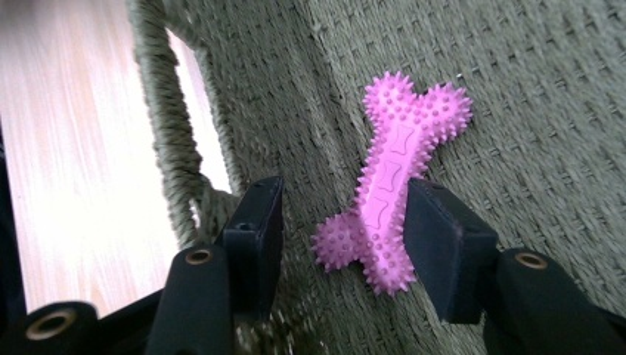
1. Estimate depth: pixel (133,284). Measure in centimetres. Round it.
I'd say 24 centimetres.
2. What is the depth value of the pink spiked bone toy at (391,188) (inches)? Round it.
It's 7 inches away.
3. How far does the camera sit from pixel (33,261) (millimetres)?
Looks like 266 millimetres.
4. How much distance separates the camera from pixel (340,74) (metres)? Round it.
Approximately 0.21 metres.
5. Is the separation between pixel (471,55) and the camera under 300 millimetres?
Yes.
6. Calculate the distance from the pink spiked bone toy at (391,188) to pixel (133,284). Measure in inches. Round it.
Somewhere around 8 inches.
